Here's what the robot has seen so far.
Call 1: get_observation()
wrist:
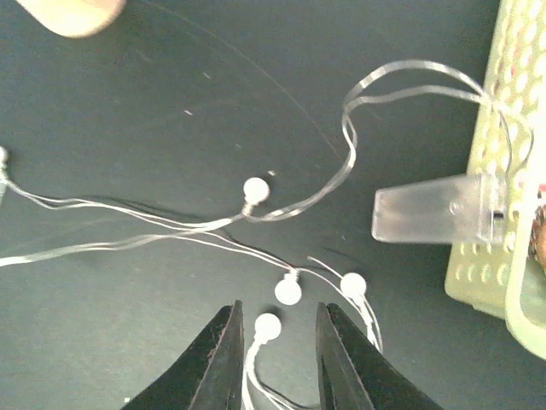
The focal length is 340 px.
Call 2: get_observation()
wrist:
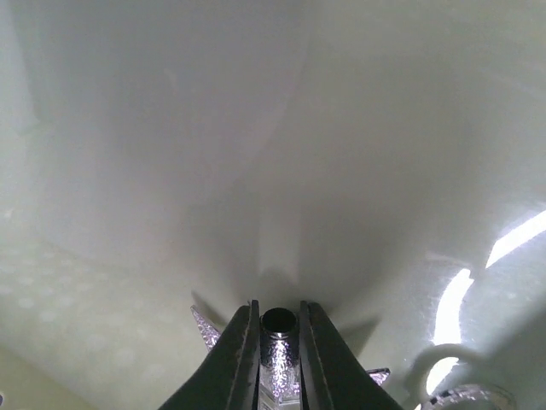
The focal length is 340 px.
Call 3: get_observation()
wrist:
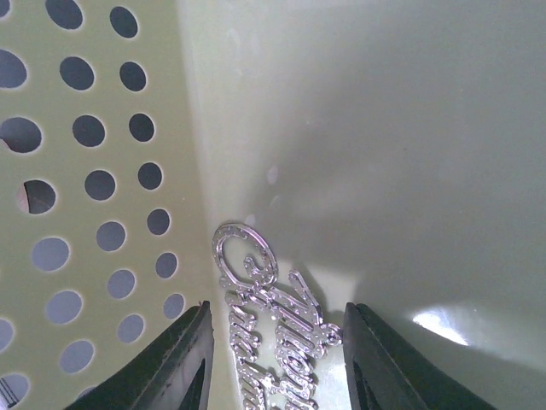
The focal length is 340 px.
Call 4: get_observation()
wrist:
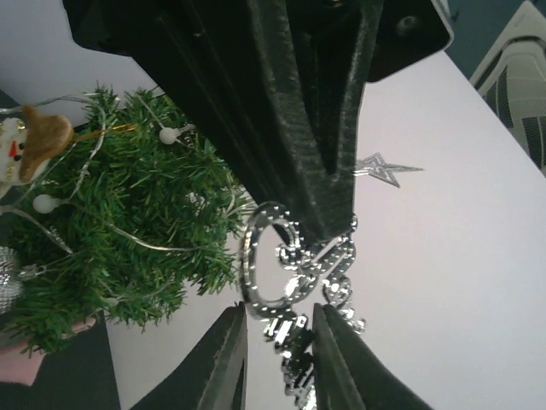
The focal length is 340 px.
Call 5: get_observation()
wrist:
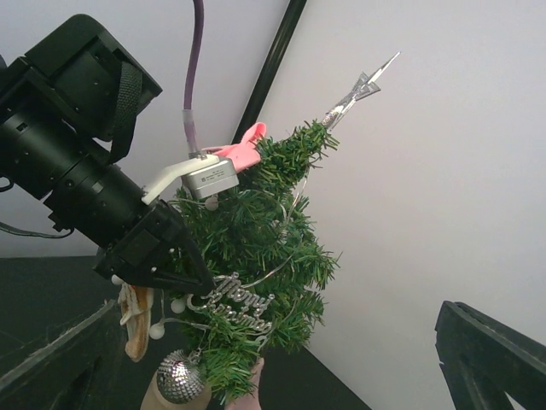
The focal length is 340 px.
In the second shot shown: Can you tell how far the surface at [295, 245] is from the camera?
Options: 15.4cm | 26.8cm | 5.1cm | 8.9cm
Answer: 8.9cm
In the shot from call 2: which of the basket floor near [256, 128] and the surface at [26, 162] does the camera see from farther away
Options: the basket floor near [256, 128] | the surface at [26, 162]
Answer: the surface at [26, 162]
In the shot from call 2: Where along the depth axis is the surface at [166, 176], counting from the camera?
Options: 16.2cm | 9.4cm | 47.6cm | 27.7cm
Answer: 9.4cm
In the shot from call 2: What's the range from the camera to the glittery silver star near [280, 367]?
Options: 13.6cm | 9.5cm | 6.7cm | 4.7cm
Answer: 9.5cm
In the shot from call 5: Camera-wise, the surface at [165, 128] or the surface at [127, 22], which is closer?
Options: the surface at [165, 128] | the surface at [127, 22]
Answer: the surface at [127, 22]
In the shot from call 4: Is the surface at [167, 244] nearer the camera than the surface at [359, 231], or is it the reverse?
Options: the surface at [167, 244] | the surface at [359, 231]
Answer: the surface at [167, 244]
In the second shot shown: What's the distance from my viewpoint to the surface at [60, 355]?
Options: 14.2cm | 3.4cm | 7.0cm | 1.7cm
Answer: 14.2cm
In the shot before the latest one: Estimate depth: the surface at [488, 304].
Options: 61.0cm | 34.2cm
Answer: 61.0cm
